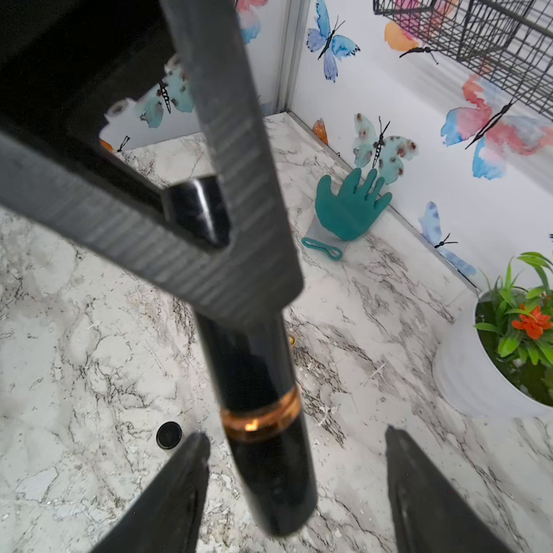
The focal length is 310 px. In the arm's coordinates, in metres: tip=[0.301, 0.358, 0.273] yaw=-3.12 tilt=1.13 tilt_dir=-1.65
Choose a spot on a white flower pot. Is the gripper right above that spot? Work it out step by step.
White flower pot: pixel (476, 388)
Where the gripper would land: (291, 451)
Offset right in the image ≈ 0.234 m
Offset up in the image ≈ 0.094 m
Image right, in the arm's axes = (cos(yaw), sin(yaw)) = (cos(-3.12), sin(-3.12)) = (-1.000, -0.022)
Image up, in the arm's axes = (-sin(yaw), cos(yaw)) = (0.022, -1.000)
Move = offset right × image right + offset up × image up = 0.234 × (-1.000, -0.022) + 0.094 × (0.022, -1.000) = (-0.232, -0.099) m
Goal = tip + move = (0.301, 0.358) + (-0.232, -0.099) = (0.069, 0.259) m
Distance to move = √((-0.232)² + (-0.099)²) = 0.252 m
Lined up (within 0.02 m)? 0.252 ≥ 0.02, so no
